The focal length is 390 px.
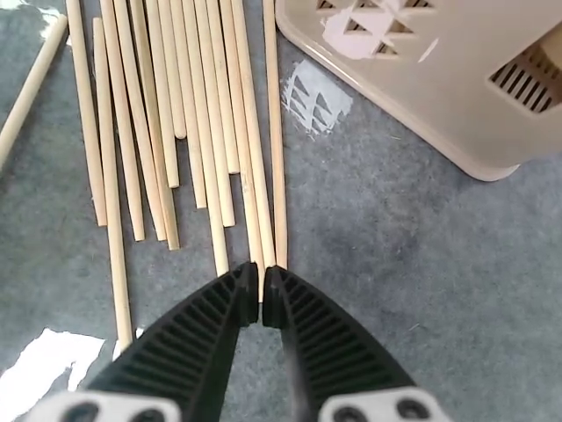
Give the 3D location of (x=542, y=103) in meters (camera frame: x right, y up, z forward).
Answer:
(0.103, 0.044, 0.163)

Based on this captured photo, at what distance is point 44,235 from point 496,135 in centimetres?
20.0

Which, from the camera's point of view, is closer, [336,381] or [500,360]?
[336,381]

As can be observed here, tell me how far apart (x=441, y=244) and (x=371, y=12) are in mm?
110

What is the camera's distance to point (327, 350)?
9.3cm

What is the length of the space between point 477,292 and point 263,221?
10.9 centimetres

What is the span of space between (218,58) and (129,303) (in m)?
0.12

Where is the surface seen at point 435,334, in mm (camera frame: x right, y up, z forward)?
(69, -58, 188)

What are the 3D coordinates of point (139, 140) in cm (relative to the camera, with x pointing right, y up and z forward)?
(-7.0, 3.3, 18.3)

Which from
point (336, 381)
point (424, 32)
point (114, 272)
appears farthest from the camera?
point (114, 272)

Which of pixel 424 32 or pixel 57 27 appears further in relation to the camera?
pixel 57 27

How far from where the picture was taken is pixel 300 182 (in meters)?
0.19

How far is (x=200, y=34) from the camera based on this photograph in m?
0.19

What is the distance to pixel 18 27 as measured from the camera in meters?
0.19

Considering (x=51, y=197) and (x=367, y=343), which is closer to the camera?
(x=367, y=343)

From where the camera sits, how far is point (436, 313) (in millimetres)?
190

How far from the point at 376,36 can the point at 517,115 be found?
6.2cm

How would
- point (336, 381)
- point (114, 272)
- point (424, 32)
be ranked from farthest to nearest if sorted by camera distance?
point (114, 272) > point (424, 32) > point (336, 381)

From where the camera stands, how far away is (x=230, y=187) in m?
0.19

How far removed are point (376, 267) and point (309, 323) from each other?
0.09 meters

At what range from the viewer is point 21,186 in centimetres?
17.9

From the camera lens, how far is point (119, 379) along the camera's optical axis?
0.08m

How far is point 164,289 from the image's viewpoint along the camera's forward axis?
0.589 ft
